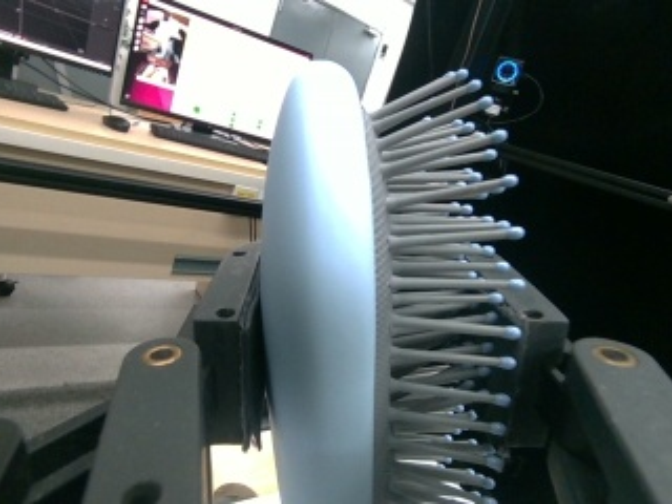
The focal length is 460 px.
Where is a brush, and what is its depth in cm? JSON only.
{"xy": [381, 404], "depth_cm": 7.5}
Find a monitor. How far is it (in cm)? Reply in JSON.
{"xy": [206, 76], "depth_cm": 156.2}
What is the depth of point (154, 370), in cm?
7.0
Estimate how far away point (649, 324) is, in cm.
97.9
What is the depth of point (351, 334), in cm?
7.2
